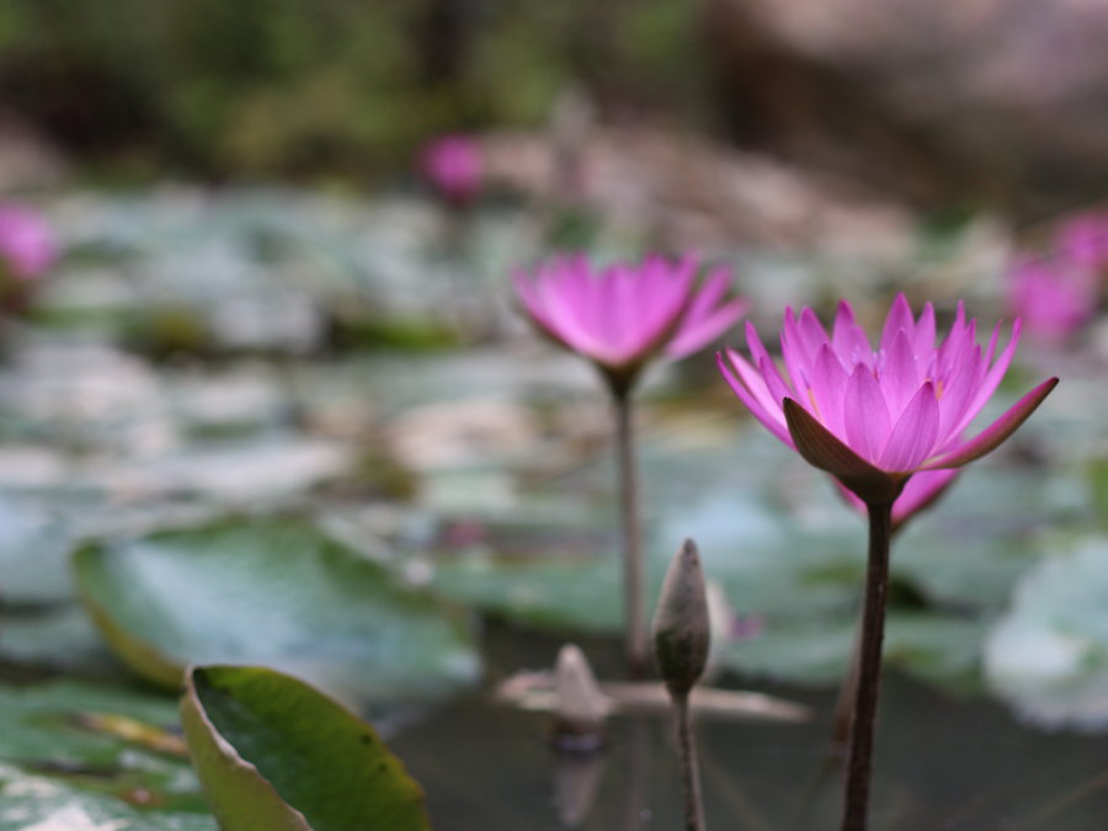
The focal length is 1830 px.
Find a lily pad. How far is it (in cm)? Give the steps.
Position in the image: (273, 610)
Edges: (74, 569), (477, 654)
Span in the image = √((477 − 74)² + (654 − 569)²) = 412 px
Physical span ≈ 20.6 cm
Depth = focal length × physical span / span in the image = 1830 × 20.6 / 412 = 91.5 cm
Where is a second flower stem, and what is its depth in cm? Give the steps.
Position in the image: (632, 536)
Edges: (622, 390), (639, 676)
Span in the image = √((639 − 622)² + (676 − 390)²) = 287 px
Physical span ≈ 14.1 cm
Depth = focal length × physical span / span in the image = 1830 × 14.1 / 287 = 89.9 cm
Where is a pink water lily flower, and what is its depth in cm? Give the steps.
Position in the image: (879, 395)
Edges: (729, 383), (1039, 403)
Span in the image = √((1039 − 729)² + (403 − 383)²) = 311 px
Physical span ≈ 10.8 cm
Depth = focal length × physical span / span in the image = 1830 × 10.8 / 311 = 63.5 cm
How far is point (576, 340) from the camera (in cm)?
87.3
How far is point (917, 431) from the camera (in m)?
0.624
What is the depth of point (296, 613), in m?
0.928
